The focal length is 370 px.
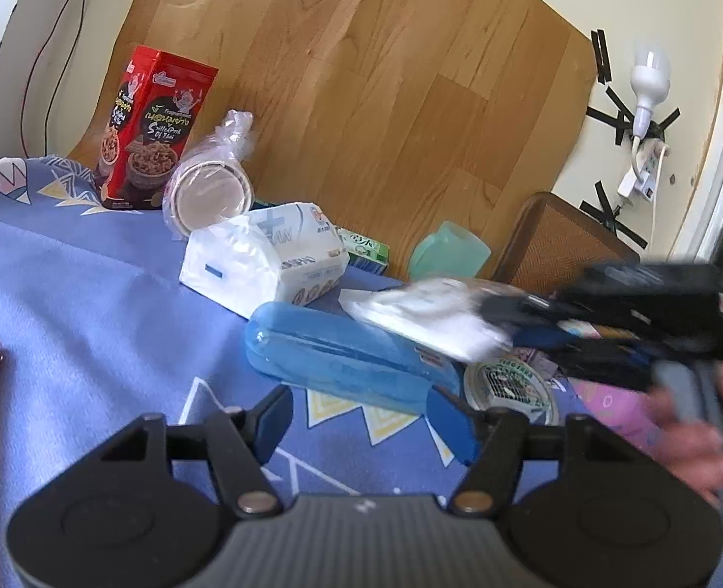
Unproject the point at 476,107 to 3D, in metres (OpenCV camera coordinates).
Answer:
(0.176, -0.289, 0.495)

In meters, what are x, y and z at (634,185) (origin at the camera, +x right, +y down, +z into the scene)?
(0.503, -0.207, 0.519)

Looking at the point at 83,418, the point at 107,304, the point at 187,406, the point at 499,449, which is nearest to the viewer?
the point at 499,449

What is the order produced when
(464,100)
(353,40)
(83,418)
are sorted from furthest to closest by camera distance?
(464,100) > (353,40) > (83,418)

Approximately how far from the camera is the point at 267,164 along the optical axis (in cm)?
51.0

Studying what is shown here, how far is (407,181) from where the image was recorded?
54.1cm

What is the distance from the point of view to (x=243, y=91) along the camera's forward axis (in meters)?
0.460

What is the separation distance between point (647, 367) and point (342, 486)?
0.170 metres

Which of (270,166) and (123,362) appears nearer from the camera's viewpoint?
(123,362)

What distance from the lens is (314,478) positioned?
0.514 feet

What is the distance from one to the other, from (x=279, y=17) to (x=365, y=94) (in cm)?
18.0

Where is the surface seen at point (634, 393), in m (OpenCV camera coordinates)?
(0.276, 0.098, 0.287)

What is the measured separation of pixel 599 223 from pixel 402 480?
25.70 inches

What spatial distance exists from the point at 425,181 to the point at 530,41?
0.312 metres

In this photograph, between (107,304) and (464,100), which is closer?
(107,304)

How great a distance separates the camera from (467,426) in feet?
0.354

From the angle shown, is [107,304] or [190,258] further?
[190,258]

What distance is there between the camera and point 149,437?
76 millimetres

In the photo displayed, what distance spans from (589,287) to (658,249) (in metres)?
0.780

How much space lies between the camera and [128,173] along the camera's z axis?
1.128ft

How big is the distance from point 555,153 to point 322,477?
23.98 inches

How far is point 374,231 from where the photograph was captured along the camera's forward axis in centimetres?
56.6

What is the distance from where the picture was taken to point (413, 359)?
0.761ft
